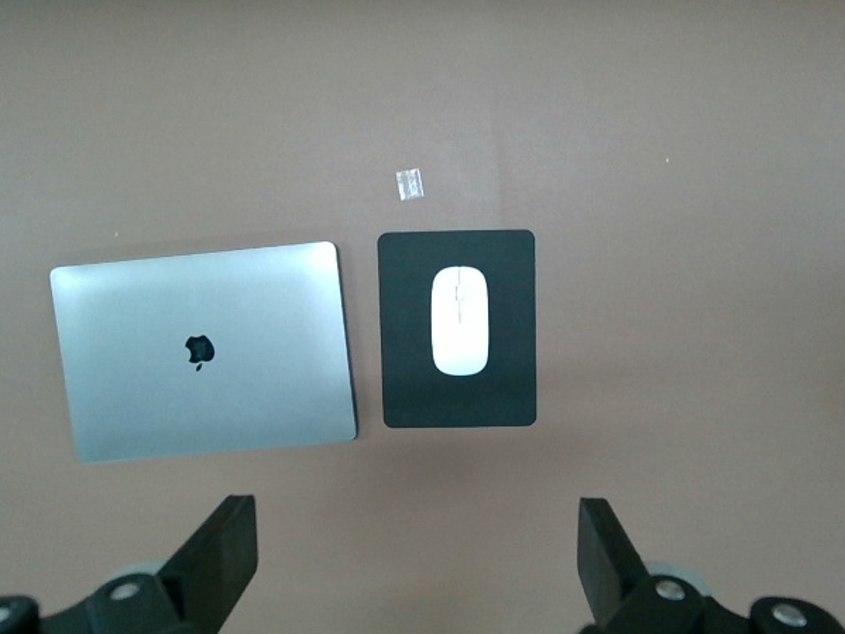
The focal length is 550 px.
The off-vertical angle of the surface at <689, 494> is 90°.
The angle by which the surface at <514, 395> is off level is 0°.
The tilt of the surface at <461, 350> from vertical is 90°.
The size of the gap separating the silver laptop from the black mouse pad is 0.029m.
